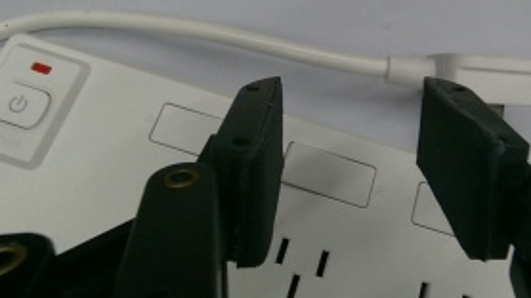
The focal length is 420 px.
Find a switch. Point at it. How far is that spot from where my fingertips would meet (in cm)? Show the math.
Where the fingertips would meet: pixel (361, 116), depth: about 11.2 cm
Switch: pixel (20, 102), depth: about 13.4 cm
Forward = object depth - fingertip depth = 13.4 - 11.2 = 2.2 cm
Right of the fingertips: about -10.9 cm
Down from the fingertips: about -0.4 cm
Total distance = sqrt(forward^2 + right^2 + down^2) = sqrt(2.2^2 + (-10.9)^2 + (-0.4)^2) = 11.1 cm
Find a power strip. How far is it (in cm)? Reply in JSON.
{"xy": [75, 123], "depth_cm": 13.5}
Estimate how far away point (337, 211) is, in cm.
13.0
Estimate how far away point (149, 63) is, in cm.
17.0
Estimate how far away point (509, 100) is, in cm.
13.9
